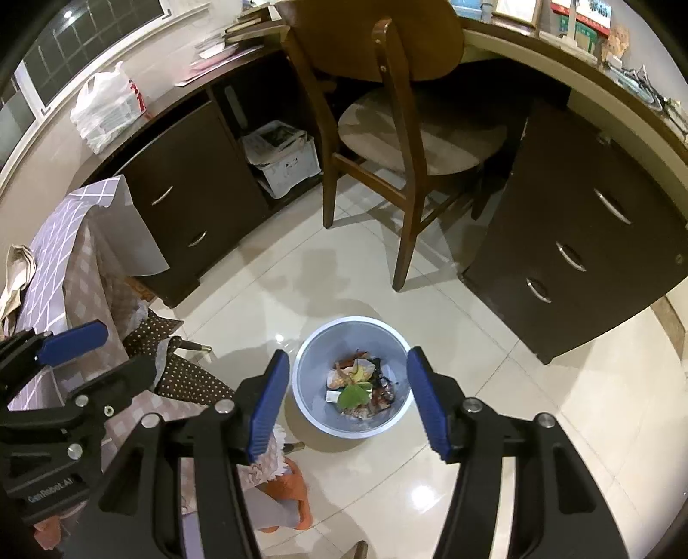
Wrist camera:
Pixel (546,311) and pixel (222,176): which is further from the camera?
Answer:
Pixel (222,176) is farther.
Pixel (362,191) and pixel (447,364): which is further from the camera?
Answer:
Pixel (362,191) is farther.
Pixel (534,208) and pixel (354,310): which is further from the camera?
Answer:
Pixel (354,310) is farther.
Between pixel (534,208) and pixel (222,176), how far is it in inches?
Answer:
My estimate is 34.3 in.
Distance of pixel (482,287) from camera < 20 in? Reply YES or NO.
Answer:
NO
Please compute the straight-line distance between pixel (354,310) and pixel (447,364). Measure in inches.
Answer:
13.2 in or so.
how far between pixel (546,311) and pixel (362,191)
Measure in inches.
Answer:
Estimated: 32.8 in.
